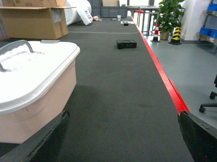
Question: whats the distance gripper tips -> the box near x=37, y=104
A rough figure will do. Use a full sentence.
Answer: The box near x=37, y=104 is located 0.22 m from the end effector's fingertips.

